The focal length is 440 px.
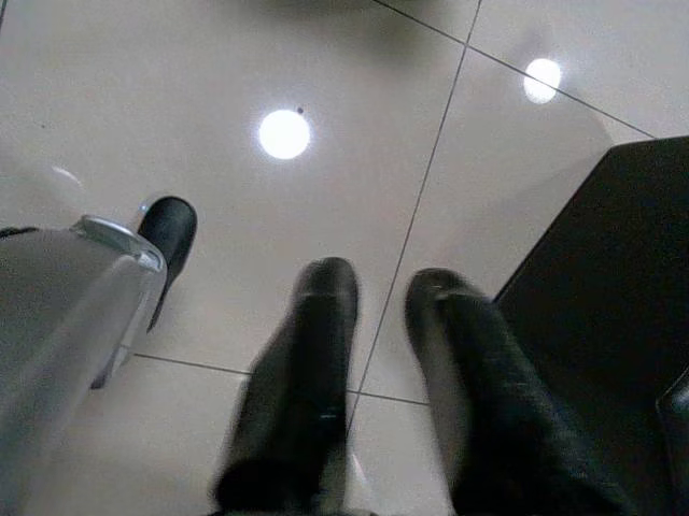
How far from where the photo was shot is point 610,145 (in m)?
0.728

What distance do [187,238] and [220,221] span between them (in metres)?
0.053

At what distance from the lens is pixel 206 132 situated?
0.587 meters

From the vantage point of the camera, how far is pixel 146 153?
1.877 ft

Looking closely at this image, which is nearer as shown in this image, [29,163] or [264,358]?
[264,358]

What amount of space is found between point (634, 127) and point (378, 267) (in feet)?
1.628

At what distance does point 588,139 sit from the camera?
28.82 inches

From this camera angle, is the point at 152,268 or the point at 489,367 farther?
the point at 152,268

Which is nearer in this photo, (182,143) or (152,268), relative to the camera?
(152,268)

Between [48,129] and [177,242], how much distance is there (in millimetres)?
210

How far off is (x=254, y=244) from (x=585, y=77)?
0.597 metres

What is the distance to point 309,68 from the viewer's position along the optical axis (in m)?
0.608

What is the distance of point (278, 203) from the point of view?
0.620 meters

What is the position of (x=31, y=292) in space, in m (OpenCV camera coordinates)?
(-0.103, 0.013, 0.142)

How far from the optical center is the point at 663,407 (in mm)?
393

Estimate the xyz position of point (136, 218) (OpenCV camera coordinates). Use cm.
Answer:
(-27.7, -4.5, 57.7)

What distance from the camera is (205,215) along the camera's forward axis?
1.959ft

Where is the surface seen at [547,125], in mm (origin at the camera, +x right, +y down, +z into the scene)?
(332, -209, 712)

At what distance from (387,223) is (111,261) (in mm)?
490

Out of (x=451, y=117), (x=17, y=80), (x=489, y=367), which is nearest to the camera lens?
(x=489, y=367)

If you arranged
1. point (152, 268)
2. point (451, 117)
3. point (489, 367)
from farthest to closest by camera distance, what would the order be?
point (451, 117)
point (152, 268)
point (489, 367)

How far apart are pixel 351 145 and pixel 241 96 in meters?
0.166

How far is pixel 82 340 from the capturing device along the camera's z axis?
148 millimetres
